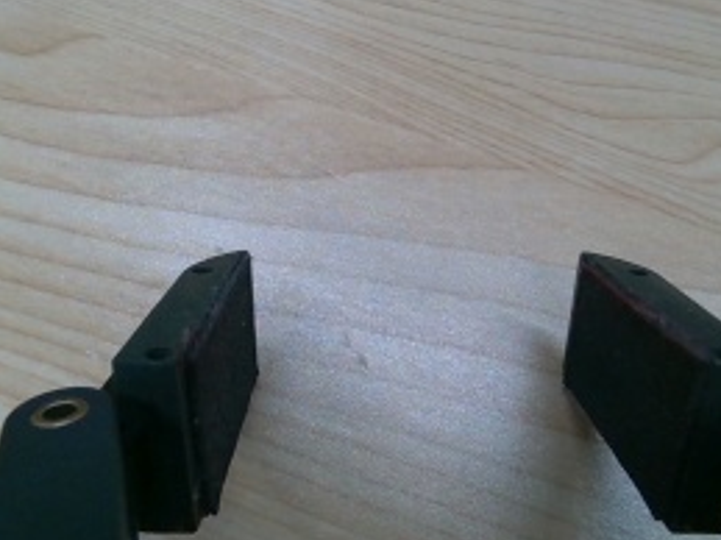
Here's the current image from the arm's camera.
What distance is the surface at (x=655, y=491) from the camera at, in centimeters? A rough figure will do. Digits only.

7

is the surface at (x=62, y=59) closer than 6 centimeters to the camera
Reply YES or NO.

NO

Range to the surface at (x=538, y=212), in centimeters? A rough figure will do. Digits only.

13

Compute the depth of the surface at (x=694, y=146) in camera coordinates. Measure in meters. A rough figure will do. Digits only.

0.14

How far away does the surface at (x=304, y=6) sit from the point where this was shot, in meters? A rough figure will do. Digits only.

0.16

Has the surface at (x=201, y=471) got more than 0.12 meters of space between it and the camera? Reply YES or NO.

NO

